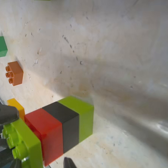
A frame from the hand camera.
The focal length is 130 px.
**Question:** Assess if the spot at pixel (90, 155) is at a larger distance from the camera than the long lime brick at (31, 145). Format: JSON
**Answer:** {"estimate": true}

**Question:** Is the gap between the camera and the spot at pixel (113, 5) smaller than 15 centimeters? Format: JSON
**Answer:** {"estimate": true}

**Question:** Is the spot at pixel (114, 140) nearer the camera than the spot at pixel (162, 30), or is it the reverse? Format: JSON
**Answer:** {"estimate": "spot at pixel (162, 30)"}

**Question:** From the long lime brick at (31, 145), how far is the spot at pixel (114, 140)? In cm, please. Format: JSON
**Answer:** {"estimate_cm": 7.1}

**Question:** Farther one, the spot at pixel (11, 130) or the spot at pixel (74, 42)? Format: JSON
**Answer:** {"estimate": "spot at pixel (74, 42)"}

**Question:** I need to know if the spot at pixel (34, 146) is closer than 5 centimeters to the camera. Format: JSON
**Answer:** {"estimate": false}

